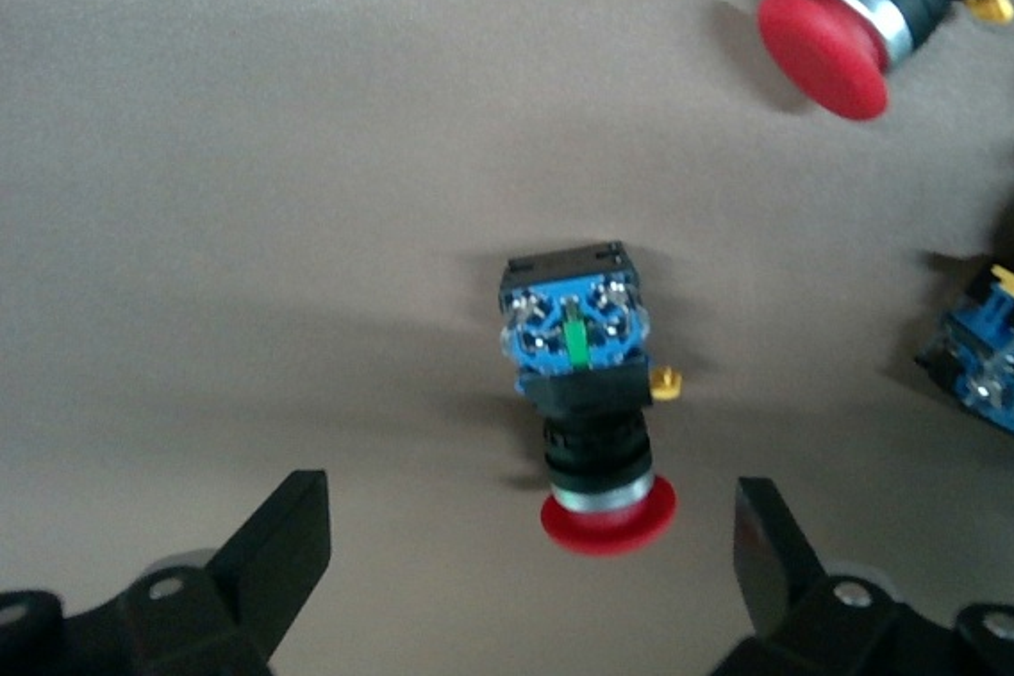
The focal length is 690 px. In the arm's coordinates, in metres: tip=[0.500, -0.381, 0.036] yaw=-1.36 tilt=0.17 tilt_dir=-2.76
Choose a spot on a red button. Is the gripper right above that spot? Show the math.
Red button: pixel (588, 395)
Spot straight below the gripper: (538, 421)
Gap right in the picture ~ 0.014 m
Gap up in the picture ~ 0.024 m
Picture right, in the arm's axes = (cos(yaw), sin(yaw)) = (cos(-1.36), sin(-1.36)) = (0.209, -0.978)
Picture up, in the arm's axes = (-sin(yaw), cos(yaw)) = (0.978, 0.209)
Move = gap right * picture right + gap up * picture up = 0.014 * (0.209, -0.978) + 0.024 * (0.978, 0.209) = (0.026, -0.009) m
New position = tip + move = (0.500, -0.381) + (0.026, -0.009) = (0.526, -0.390) m
Distance to move = sqrt(0.026**2 + (-0.009)**2) = 0.028 m
Lined up (within 0.02 m)? 0.028 >= 0.02, so no
